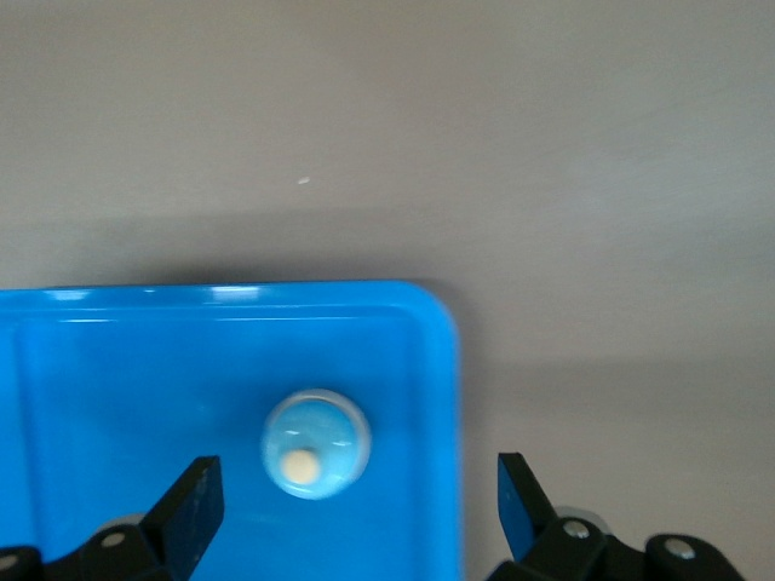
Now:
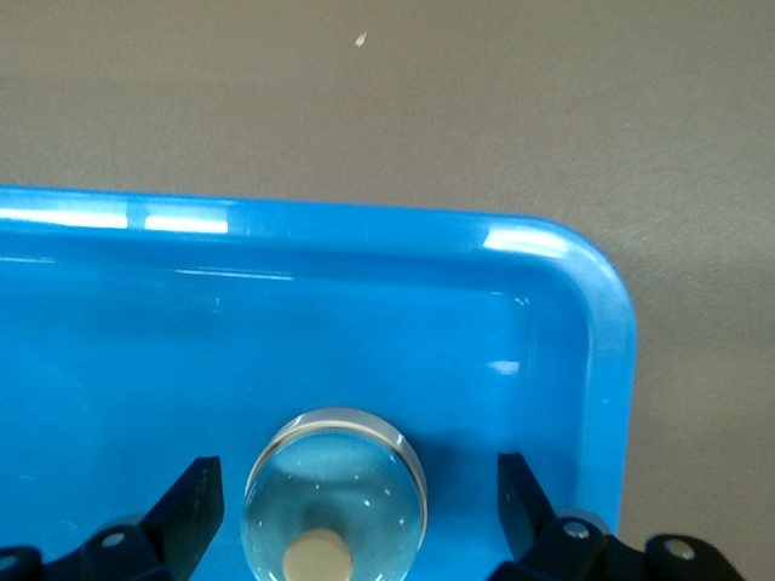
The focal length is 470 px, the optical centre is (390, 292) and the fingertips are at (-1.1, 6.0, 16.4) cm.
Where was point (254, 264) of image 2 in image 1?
[255, 313]
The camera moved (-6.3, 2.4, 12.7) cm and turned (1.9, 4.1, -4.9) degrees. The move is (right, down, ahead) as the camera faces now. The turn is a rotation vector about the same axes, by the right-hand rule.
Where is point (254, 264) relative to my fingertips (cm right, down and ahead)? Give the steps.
Same point in image 1: (255, 313)
Lens distortion: small
Without the rotation = (255, 313) rotated by (-1.9, -4.1, 4.9) degrees = (216, 316)
Shift in y = 316 − 264 = 52 px
Pixels from centre = 316 − 292 = 24 px
Depth = (focal length × move down − pixels from centre × move ahead) / shift = (470 × 2.4 − 24 × 12.7) / 52 = (1128 − 304.8) / 52 = 823.2 / 52 = 15.8 cm
Right of the camera = (x − centre x) × depth / focal length = (254 − 390) × 15.8 / 470 = -4.6 cm
Down from the camera = (y − centre y) × depth / focal length = (264 − 292) × 15.8 / 470 = -0.9 cm
Offset = (right, down, depth) − fingertips = (-4.6, -0.9, 15.8) − (-1.1, 6.0, 16.4) = (-3.5, -6.9, -0.6) cm
Would closing now pinch that exact spot? no
